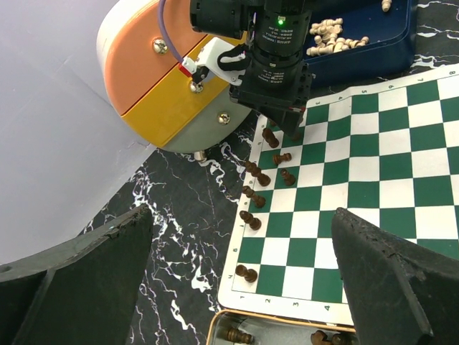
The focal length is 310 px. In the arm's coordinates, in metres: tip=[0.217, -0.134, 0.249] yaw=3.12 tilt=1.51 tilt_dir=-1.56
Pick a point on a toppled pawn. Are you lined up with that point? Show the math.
Toppled pawn: at (250, 219)
Going straight down, the gripper lands at: (358, 310)
Offset right in the image ≈ -0.115 m
Offset up in the image ≈ 0.126 m
Image right, in the arm's axes = (cos(yaw), sin(yaw)) = (cos(3.12), sin(3.12)) = (-1.000, 0.022)
Image up, in the arm's axes = (-sin(yaw), cos(yaw)) = (-0.022, -1.000)
Move = offset right × image right + offset up × image up = -0.115 × (-1.000, 0.022) + 0.126 × (-0.022, -1.000) = (0.112, -0.129) m
Target = tip + move = (0.217, -0.134) + (0.112, -0.129) = (0.329, -0.263) m
Length of the move = √(0.112² + (-0.129)²) = 0.171 m
Lined up (within 0.02 m)? 0.171 ≥ 0.02, so no
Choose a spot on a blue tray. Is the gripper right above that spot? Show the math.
Blue tray: at (384, 57)
Going straight down, the gripper lands at: (358, 310)
Offset right in the image ≈ 0.110 m
Offset up in the image ≈ 0.315 m
Image right, in the arm's axes = (cos(yaw), sin(yaw)) = (cos(3.12), sin(3.12)) = (-1.000, 0.022)
Image up, in the arm's axes = (-sin(yaw), cos(yaw)) = (-0.022, -1.000)
Move = offset right × image right + offset up × image up = 0.110 × (-1.000, 0.022) + 0.315 × (-0.022, -1.000) = (-0.117, -0.313) m
Target = tip + move = (0.217, -0.134) + (-0.117, -0.313) = (0.100, -0.447) m
Length of the move = √((-0.117)² + (-0.313)²) = 0.334 m
Lined up (within 0.02 m)? 0.334 ≥ 0.02, so no
